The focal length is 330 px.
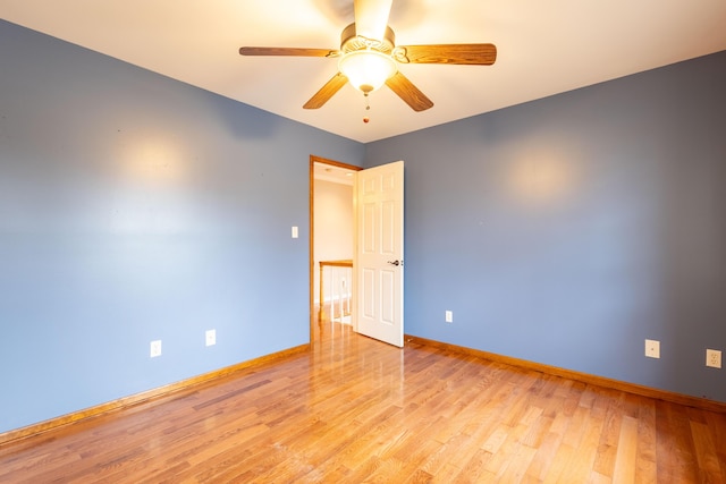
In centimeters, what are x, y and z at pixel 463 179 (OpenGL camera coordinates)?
(106, 66, -343)

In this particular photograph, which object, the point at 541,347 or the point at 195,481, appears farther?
the point at 541,347

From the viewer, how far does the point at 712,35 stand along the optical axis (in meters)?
2.03

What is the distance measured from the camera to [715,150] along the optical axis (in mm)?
2238

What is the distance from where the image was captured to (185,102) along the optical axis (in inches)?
104

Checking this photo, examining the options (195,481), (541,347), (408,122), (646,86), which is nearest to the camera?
(195,481)

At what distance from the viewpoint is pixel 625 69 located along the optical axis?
7.98 feet

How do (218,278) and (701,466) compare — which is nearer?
(701,466)

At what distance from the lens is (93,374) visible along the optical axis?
7.20 ft

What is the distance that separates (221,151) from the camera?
287 centimetres

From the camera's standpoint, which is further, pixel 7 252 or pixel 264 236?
pixel 264 236

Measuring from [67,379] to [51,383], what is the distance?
0.24ft

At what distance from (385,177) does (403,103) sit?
0.97m

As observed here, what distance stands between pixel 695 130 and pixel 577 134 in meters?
0.71

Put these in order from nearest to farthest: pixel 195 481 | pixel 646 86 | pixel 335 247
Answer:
pixel 195 481 < pixel 646 86 < pixel 335 247

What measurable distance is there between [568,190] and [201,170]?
10.2 ft

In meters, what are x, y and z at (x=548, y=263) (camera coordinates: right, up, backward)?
(1.65, -0.19, -2.90)

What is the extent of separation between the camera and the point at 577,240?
275 centimetres

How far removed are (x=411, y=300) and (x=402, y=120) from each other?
202cm

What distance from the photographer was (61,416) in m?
2.07

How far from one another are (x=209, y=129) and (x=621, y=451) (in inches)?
142

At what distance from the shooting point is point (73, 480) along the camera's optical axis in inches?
63.3

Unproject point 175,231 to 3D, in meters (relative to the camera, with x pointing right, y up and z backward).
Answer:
(-1.48, 0.08, -2.58)
